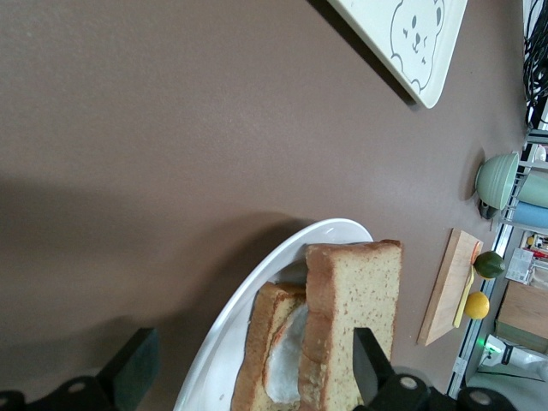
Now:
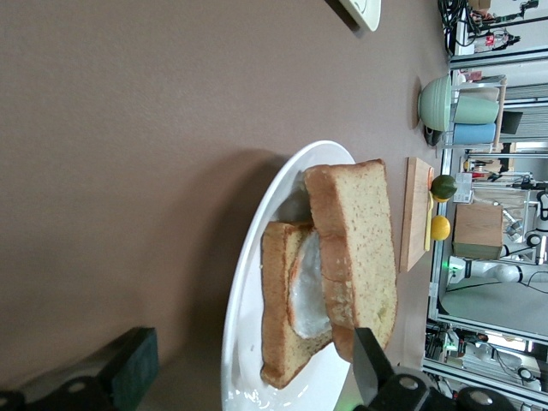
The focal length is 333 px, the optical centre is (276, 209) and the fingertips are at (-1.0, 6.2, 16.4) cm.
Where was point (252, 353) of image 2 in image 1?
[220, 402]
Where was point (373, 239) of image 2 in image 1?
[367, 323]
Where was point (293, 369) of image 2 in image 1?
out of view
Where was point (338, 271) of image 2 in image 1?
[317, 352]
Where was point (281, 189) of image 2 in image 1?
[283, 256]
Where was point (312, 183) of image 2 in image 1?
[312, 260]
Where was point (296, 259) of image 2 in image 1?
[283, 325]
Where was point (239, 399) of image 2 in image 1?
out of view
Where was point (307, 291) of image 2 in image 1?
[288, 358]
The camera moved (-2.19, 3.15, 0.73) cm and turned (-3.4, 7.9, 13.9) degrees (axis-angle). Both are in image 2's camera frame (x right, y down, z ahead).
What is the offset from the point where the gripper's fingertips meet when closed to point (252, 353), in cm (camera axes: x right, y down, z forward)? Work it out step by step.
Same point in image 1: (220, 402)
Lens distortion: small
Without the rotation = (220, 402) rotated by (3.4, -7.9, -13.9) degrees = (220, 394)
Shift in y = 394 - 353 = 41 px
Pixels from centre = 394 - 209 = 185 px
Depth = (focal length × move down - pixels from centre × move ahead) / shift = (333 × 3.15 - 185 × 0.73) / 41 = (1048.95 - 135.05) / 41 = 913.9 / 41 = 22.3 cm
Right of the camera = (x - centre x) × depth / focal length = (252 - 276) × 22.3 / 333 = -1.6 cm
Down from the camera = (y - centre y) × depth / focal length = (353 - 209) × 22.3 / 333 = 9.6 cm
From the fingertips = (right, down, depth) - fingertips = (-1.6, 9.6, 22.3) - (-1.0, 6.2, 16.4) = (-0.6, 3.4, 5.9) cm
Between the fingers? no
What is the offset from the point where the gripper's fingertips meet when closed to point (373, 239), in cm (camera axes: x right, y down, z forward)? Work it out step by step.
Same point in image 1: (367, 323)
Lens distortion: small
Without the rotation = (367, 323) rotated by (3.4, -7.9, -13.9) degrees = (339, 280)
Shift in y = 280 - 239 = 41 px
Pixels from centre = 280 - 209 = 71 px
Depth = (focal length × move down - pixels from centre × move ahead) / shift = (333 × 3.15 - 71 × 0.73) / 41 = (1048.95 - 51.83) / 41 = 997.12 / 41 = 24.3 cm
Right of the camera = (x - centre x) × depth / focal length = (373 - 276) × 24.3 / 333 = 7.1 cm
Down from the camera = (y - centre y) × depth / focal length = (239 - 209) × 24.3 / 333 = 2.2 cm
From the fingertips = (right, down, depth) - fingertips = (7.1, 2.2, 24.3) - (-1.0, 6.2, 16.4) = (8.1, -4.0, 7.9) cm
Between the fingers? no
